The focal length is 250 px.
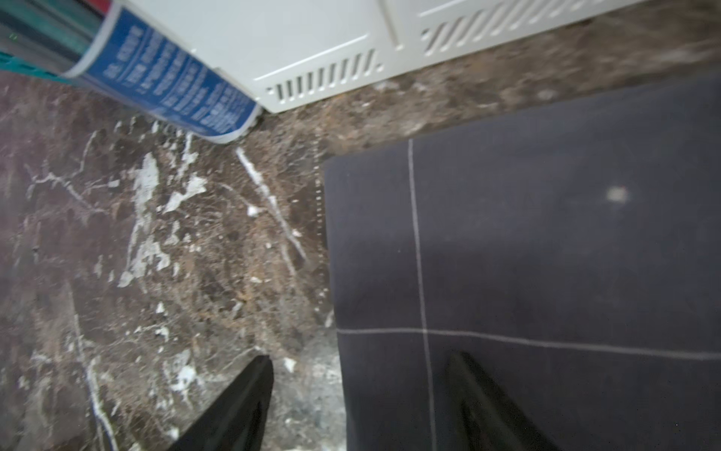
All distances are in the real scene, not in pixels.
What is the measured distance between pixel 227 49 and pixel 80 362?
283mm

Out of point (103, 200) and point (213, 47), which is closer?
point (213, 47)

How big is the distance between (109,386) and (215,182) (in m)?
0.179

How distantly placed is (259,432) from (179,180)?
17.2cm

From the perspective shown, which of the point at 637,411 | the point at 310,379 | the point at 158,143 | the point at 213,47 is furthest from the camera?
the point at 158,143

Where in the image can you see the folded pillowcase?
[546,254]

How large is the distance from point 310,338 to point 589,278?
0.118 meters

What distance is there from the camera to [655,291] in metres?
0.079

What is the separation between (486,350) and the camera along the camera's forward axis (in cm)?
9.7

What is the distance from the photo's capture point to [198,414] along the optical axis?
0.516 feet

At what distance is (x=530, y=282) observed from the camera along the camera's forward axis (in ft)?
0.304

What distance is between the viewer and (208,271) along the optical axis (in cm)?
16.6

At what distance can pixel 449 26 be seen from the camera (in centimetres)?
9.8

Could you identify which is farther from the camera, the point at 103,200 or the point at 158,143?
the point at 103,200

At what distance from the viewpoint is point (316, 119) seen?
0.465 ft

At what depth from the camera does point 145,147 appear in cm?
21.0

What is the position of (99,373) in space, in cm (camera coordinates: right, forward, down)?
(-21.1, 20.7, 11.3)

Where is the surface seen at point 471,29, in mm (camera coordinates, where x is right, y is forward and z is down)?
(45, 99, -72)
